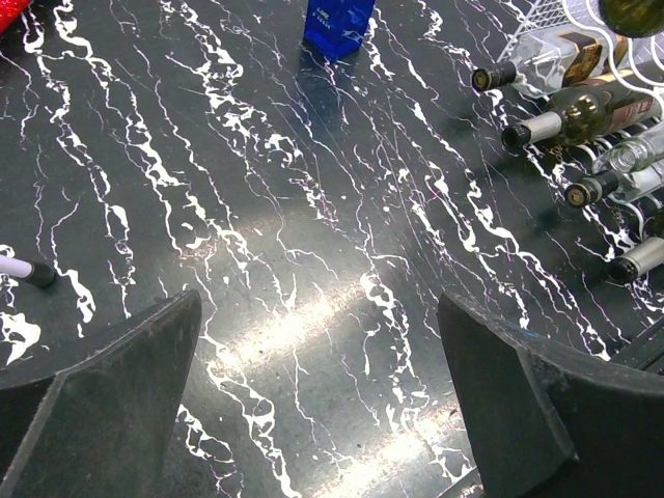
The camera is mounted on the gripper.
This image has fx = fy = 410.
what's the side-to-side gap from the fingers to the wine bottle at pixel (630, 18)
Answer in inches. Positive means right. 10.4
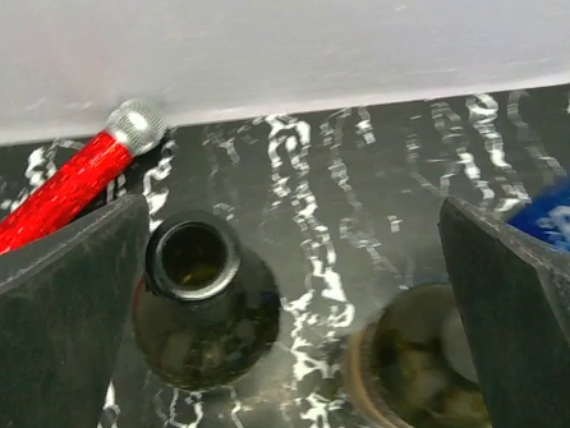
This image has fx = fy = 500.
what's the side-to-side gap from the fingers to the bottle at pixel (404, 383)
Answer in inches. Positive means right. 2.0
